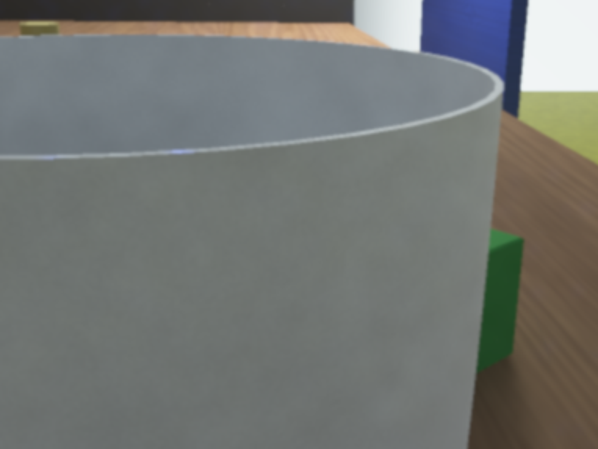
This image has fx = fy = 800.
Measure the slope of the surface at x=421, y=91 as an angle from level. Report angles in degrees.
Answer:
90°
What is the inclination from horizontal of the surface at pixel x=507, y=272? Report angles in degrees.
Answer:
90°
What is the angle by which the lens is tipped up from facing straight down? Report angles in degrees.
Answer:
72°
